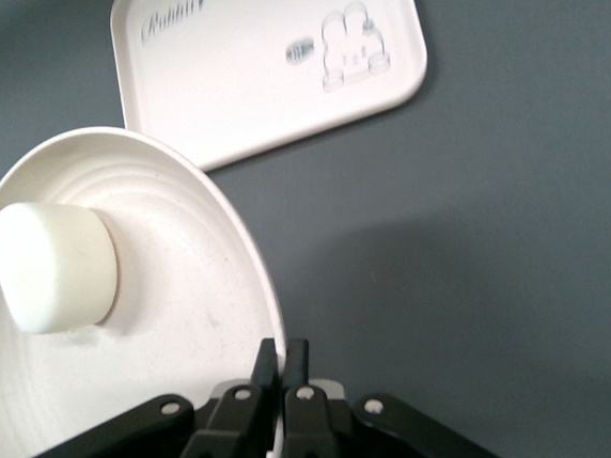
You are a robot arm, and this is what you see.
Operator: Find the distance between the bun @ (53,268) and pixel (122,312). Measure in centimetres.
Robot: Around 4.1 centimeters.
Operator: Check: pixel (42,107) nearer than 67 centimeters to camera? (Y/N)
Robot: Y.
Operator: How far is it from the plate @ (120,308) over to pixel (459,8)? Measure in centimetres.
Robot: Around 31.6 centimeters.
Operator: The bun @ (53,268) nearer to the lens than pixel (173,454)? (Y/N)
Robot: N.
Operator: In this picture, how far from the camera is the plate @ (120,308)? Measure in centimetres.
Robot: Around 20.2 centimeters.
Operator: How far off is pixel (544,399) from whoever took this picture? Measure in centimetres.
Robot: Around 28.6 centimeters.
